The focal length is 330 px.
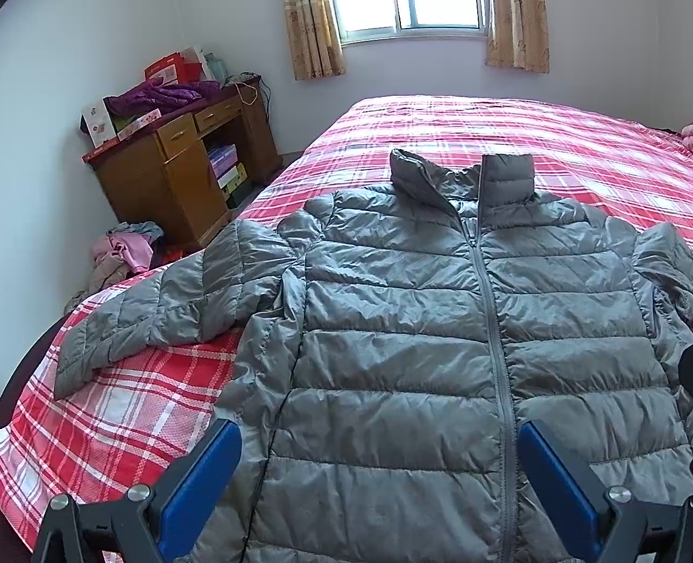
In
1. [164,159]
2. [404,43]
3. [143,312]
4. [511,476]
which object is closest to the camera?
[511,476]

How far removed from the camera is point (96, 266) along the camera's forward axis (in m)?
1.30

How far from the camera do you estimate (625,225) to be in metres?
0.33

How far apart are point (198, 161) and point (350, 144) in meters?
1.12

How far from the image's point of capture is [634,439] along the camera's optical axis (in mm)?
139

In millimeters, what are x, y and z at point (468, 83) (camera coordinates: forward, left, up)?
(1717, -711, 1268)

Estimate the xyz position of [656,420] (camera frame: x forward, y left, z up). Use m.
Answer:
(0.138, -0.214, -0.088)

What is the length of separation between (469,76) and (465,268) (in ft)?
6.46

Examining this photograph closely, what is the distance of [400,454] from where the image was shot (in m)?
0.19

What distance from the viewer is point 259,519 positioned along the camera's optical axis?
176 millimetres

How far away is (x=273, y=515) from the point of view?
176 millimetres

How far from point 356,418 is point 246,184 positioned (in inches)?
83.64

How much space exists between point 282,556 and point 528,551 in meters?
0.16

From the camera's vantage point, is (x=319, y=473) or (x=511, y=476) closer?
(x=511, y=476)

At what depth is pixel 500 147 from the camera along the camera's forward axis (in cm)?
64.4

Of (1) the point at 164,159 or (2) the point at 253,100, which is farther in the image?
(2) the point at 253,100

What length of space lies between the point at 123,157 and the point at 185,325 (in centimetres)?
150.3

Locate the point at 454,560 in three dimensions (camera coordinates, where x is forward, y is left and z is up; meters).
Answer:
(0.135, -0.060, -0.160)

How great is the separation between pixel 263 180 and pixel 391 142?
1.64 meters

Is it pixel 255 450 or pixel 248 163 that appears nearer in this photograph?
pixel 255 450

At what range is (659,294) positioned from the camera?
21.9 centimetres

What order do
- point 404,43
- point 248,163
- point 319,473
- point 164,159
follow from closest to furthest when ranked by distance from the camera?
point 319,473 < point 164,159 < point 404,43 < point 248,163

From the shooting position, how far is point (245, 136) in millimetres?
1944
